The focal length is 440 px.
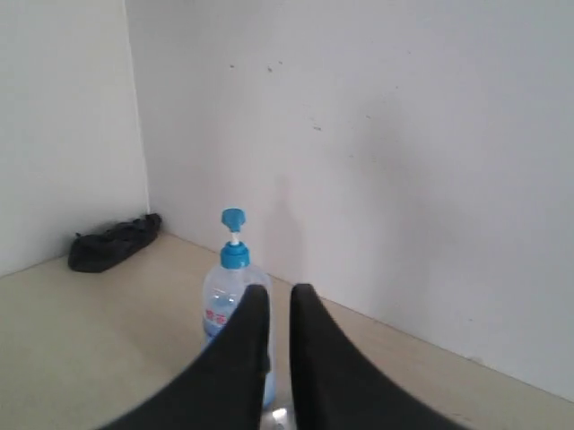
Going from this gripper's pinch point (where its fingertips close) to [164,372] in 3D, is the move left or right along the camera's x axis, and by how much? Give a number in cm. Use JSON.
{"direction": "left", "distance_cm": 17.8}

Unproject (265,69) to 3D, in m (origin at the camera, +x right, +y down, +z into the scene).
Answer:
(-0.036, -0.223, 0.774)

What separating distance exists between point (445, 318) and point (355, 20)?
47.4 cm

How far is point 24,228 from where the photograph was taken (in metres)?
0.928

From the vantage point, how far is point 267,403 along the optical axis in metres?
0.078

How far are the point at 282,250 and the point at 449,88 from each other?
1.471 feet

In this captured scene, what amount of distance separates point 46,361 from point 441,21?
73.8cm

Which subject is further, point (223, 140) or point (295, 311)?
point (223, 140)

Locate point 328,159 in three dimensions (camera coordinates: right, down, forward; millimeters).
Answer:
(72, -64, 744)

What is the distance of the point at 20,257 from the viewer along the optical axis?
36.84 inches

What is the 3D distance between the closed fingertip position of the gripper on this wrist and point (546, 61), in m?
0.526

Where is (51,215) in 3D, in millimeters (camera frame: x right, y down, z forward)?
(-508, 40, 968)

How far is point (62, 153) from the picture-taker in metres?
0.954

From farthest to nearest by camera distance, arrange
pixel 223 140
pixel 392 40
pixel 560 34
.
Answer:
pixel 223 140
pixel 392 40
pixel 560 34

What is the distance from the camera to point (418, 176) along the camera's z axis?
0.651 metres

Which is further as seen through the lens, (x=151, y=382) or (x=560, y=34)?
(x=151, y=382)

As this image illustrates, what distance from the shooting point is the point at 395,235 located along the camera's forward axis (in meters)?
0.706

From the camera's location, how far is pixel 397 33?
1.995ft

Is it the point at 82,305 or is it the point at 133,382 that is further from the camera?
the point at 82,305

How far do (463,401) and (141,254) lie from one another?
73.2cm

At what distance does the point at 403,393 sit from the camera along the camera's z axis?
0.214ft

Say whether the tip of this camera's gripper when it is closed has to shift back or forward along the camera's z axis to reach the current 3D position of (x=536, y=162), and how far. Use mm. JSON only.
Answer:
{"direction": "forward", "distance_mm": 428}

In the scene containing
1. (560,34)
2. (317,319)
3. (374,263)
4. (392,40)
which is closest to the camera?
(317,319)

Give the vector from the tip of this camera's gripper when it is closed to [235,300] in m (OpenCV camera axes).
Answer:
(-0.058, 0.090, 0.399)

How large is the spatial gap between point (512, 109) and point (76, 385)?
0.685 meters

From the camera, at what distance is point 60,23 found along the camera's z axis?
0.893 metres

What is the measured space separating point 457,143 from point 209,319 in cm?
39.7
